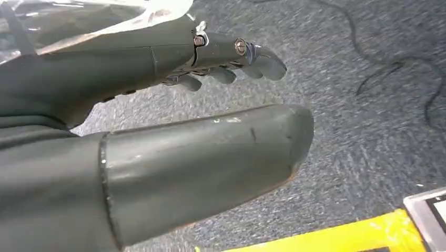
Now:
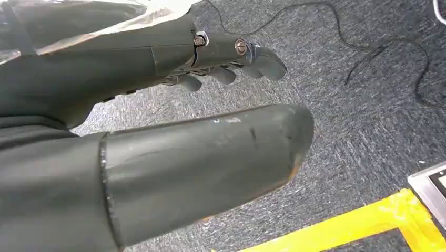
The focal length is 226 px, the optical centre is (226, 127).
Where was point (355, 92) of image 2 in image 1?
[362, 106]
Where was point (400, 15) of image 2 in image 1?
[417, 34]
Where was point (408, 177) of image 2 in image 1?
[405, 198]
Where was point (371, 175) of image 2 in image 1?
[368, 191]
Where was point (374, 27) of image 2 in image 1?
[390, 43]
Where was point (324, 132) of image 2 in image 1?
[325, 142]
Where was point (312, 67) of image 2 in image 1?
[321, 75]
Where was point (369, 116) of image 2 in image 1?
[373, 133]
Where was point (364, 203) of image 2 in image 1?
[357, 219]
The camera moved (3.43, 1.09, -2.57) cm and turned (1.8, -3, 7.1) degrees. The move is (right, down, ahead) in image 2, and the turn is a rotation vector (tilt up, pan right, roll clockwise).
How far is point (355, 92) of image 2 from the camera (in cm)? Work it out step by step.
Match in image 1: (362, 106)
Lens distortion: small
Corrected for the turn = (362, 106) rotated by (-1.8, 3, -7.1) degrees = (375, 95)
Shift in x = 375 - 355 = 20 px
Pixels from centre = 375 - 226 = 149 px
Depth = (focal length * move right - pixels from centre * move ahead) / shift = (226 * 3.43 - 149 * (-2.57)) / 20 = (775.18 - (-382.93)) / 20 = 1158.11 / 20 = 57.9 cm
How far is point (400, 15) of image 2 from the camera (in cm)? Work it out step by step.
Match in image 1: (417, 34)
Lens distortion: small
Corrected for the turn = (417, 34) rotated by (-1.8, 3, -7.1) degrees = (422, 14)
Shift in x = 422 - 400 = 22 px
Pixels from centre = 422 - 226 = 196 px
Depth = (focal length * move right - pixels from centre * move ahead) / shift = (226 * 3.43 - 196 * (-2.57)) / 22 = (775.18 - (-503.72)) / 22 = 1278.9 / 22 = 58.1 cm
